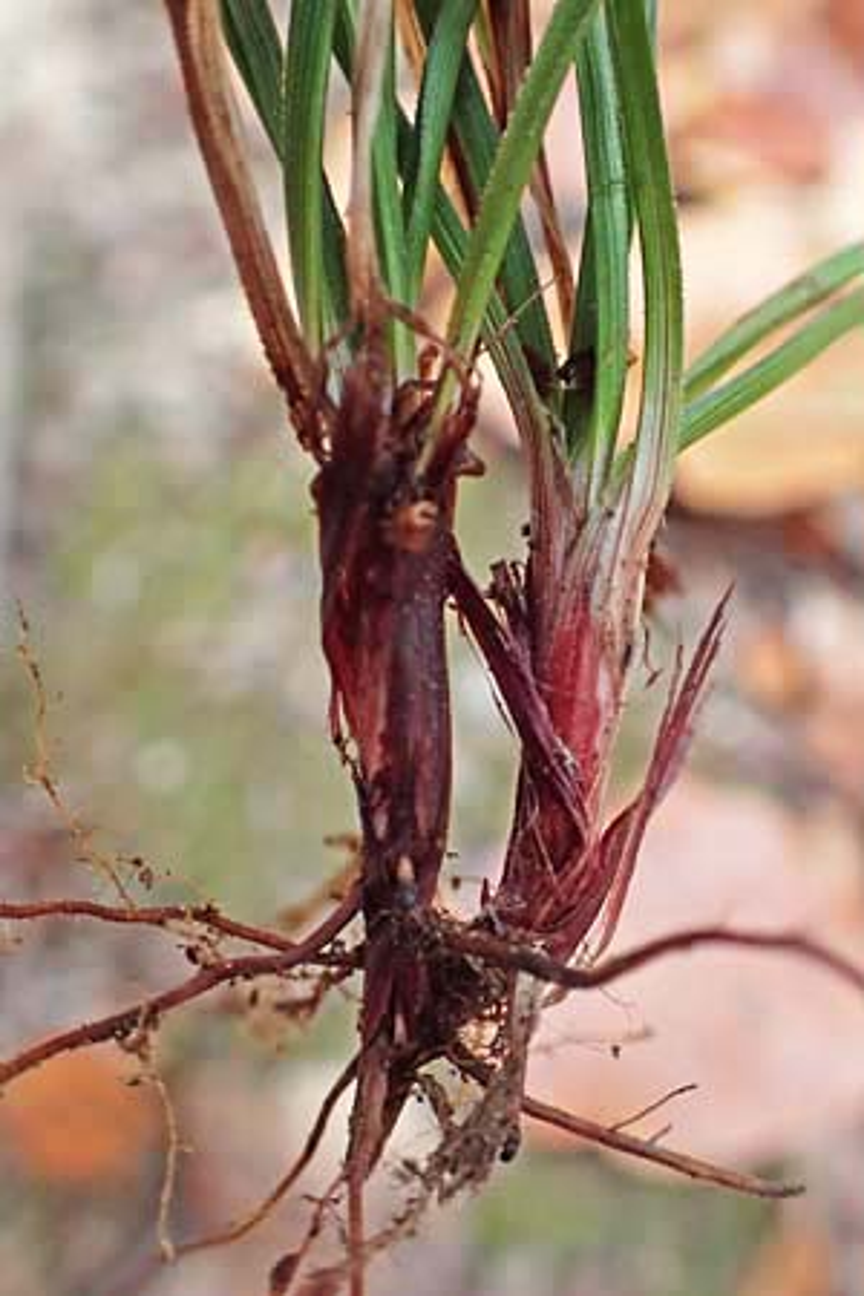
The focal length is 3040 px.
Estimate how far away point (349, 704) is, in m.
0.20
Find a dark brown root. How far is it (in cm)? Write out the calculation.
Position in the image: (632, 1141)
Opposite edges: (453, 1061), (796, 1196)
Size in the image = sqrt((796 - 453)**2 + (1196 - 1061)**2) = 369 px
True size ~ 2.5 cm
Depth = focal length * true size / size in the image = 3040 * 2.5 / 369 = 20.6 cm
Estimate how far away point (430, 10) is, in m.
0.19
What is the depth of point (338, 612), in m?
0.19
